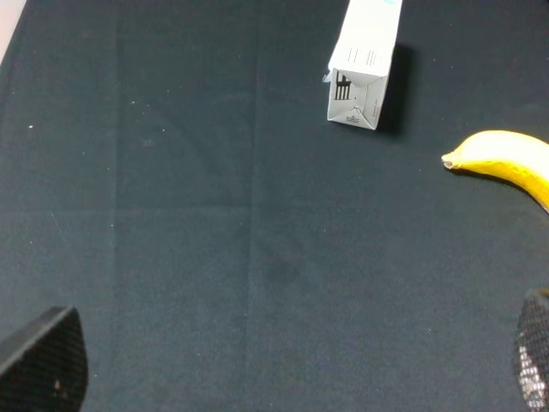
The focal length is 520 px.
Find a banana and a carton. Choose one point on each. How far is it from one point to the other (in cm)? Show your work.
Banana: pixel (506, 163), depth ≈ 39.4 cm
Carton: pixel (360, 69), depth ≈ 38.6 cm
Gap in the image plane ≈ 13.0 cm
Depth gap = 39.4 − 38.6 = 0.8 cm
Straight-line distance = √(gap in the image plane² + depth gap²) = √(13.0² + 0.8²) = 13.0 cm
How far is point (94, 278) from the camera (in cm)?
37.1
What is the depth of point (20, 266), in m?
0.38
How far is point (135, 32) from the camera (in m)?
0.49
